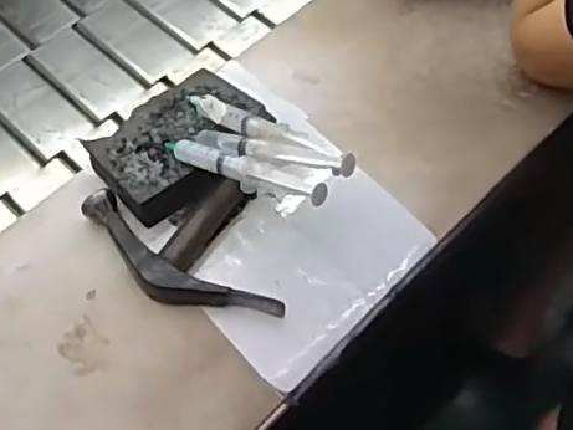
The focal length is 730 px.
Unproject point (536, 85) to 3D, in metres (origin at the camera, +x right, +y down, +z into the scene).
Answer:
(0.218, -0.113, 0.646)

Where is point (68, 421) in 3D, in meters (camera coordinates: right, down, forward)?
(-0.145, 0.139, 0.481)

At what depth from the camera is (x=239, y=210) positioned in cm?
57.3

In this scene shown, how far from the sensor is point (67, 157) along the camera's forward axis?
0.676 meters

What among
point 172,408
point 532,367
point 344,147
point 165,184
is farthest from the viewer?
point 532,367

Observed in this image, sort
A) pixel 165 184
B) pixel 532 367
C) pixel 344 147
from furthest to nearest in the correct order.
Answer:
pixel 532 367 → pixel 344 147 → pixel 165 184

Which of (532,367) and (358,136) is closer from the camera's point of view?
(358,136)

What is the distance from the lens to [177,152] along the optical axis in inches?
21.77

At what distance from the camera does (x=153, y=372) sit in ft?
1.642

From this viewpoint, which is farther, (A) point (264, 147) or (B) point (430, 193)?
(B) point (430, 193)

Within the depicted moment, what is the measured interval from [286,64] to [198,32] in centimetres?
14.4

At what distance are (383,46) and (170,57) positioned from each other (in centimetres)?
21.8

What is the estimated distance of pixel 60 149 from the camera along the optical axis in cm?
68.0

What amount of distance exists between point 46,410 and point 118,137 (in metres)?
0.215

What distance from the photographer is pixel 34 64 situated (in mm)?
731

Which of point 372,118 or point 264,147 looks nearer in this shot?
point 264,147

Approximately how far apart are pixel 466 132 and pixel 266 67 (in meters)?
0.187

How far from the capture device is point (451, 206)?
581 millimetres

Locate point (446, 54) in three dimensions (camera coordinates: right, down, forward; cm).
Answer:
(14.6, -14.7, 67.3)

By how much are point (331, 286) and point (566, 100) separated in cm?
26.7

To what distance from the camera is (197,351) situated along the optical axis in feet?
1.677

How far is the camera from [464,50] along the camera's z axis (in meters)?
0.677

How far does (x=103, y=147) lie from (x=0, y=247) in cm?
11.4
